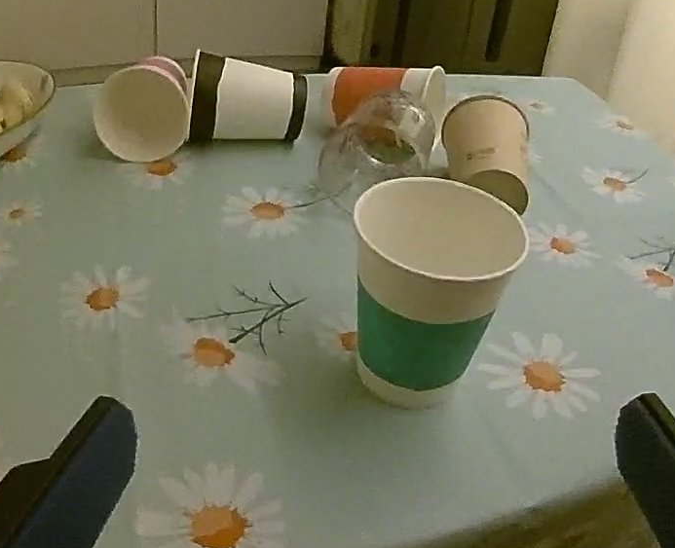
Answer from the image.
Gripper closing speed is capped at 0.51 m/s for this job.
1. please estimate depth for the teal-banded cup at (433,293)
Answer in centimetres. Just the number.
22.8
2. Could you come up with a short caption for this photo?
Paper cups scattered across a flowery tablecloth.
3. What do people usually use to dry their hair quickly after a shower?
A hair dryer
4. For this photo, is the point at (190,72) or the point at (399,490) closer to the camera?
point at (399,490)
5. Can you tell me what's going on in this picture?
A gripper is reaching over a table with a daisy-patterned cloth, where one paper cup stands upright in front of several others lying on their sides.
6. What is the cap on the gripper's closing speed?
The gripper's closing speed is capped at 0.51 m/s.
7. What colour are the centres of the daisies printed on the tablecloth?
Orange
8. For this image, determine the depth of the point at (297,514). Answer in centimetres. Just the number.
23.4
